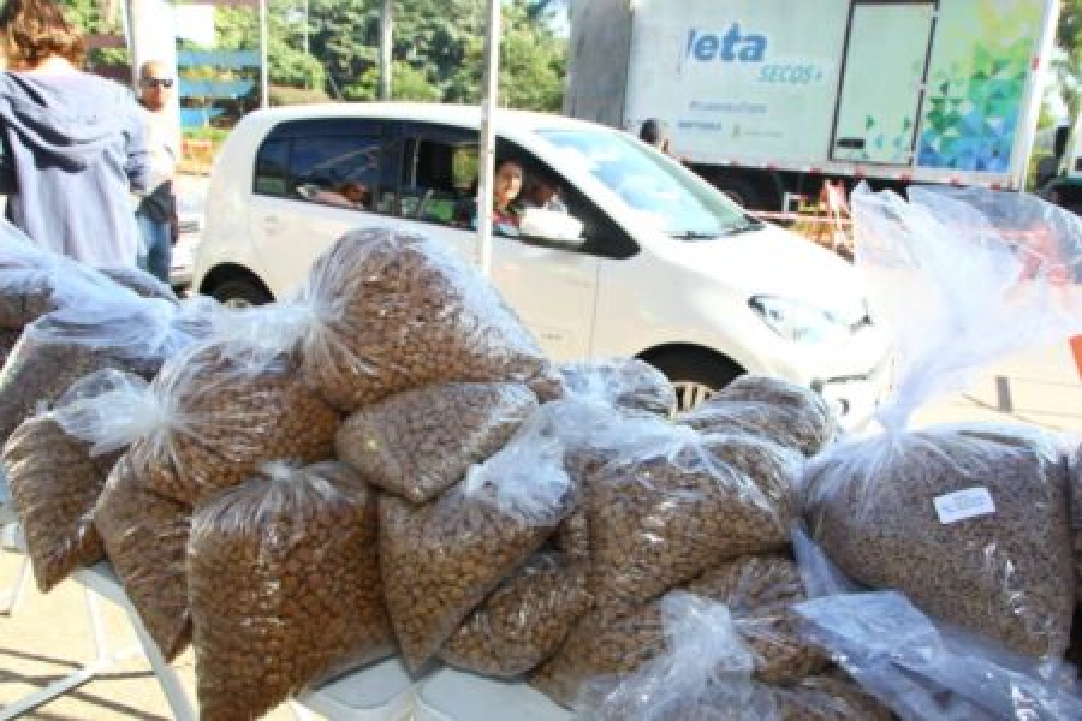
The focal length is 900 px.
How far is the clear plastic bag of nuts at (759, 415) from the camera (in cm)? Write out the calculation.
Edges: (703, 400), (839, 432)
Actual size ≈ 22.9 cm
Size in pixels = sqrt((839 - 703)^2 + (432 - 400)^2) = 140 px
Depth = focal length * actual size / size in pixels = 900 * 22.9 / 140 = 147.2 cm
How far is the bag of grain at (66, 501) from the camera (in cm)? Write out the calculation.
Edges: (47, 411), (47, 592)
Actual size ≈ 31.3 cm
Size in pixels = 592 - 411 = 181 px
Depth = focal length * actual size / size in pixels = 900 * 31.3 / 181 = 155.6 cm
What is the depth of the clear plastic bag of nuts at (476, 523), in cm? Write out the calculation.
Edges: (551, 424), (384, 598)
Actual size ≈ 31.8 cm
Size in pixels = sqrt((551 - 384)^2 + (598 - 424)^2) = 241 px
Depth = focal length * actual size / size in pixels = 900 * 31.8 / 241 = 118.8 cm
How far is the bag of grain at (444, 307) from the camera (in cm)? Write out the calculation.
Edges: (300, 368), (555, 368)
Actual size ≈ 37.8 cm
Size in pixels = 555 - 300 = 255 px
Depth = focal length * actual size / size in pixels = 900 * 37.8 / 255 = 133.4 cm
